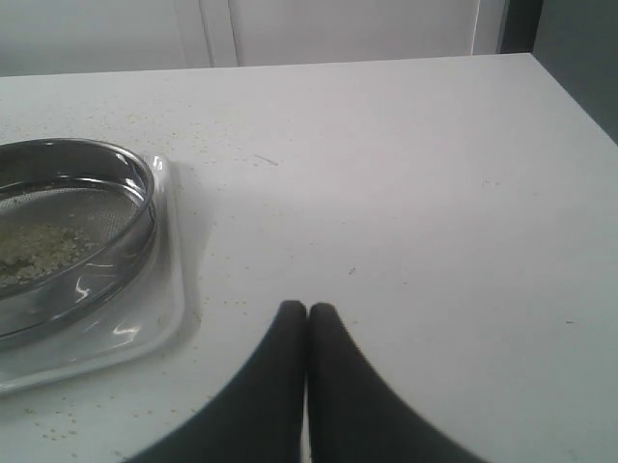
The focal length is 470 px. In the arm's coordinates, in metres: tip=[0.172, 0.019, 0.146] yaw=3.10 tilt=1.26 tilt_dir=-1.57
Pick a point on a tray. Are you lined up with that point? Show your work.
Tray: at (172, 289)
Going straight down, the gripper lands: below the image
Error right in the image ≈ -0.114 m
Error up in the image ≈ 0.163 m
Image right, in the arm's axes = (cos(yaw), sin(yaw)) = (cos(3.10), sin(3.10)) = (-0.999, 0.042)
Image up, in the arm's axes = (-sin(yaw), cos(yaw)) = (-0.042, -0.999)
Move = error right · image right + error up · image up = -0.114 · (-0.999, 0.042) + 0.163 · (-0.042, -0.999) = (0.107, -0.168) m
New position = tip + move = (0.172, 0.019) + (0.107, -0.168) = (0.279, -0.149) m
Length of the move = √(0.107² + (-0.168)²) = 0.199 m
Lined up (within 0.02 m)? 0.199 ≥ 0.02, so no
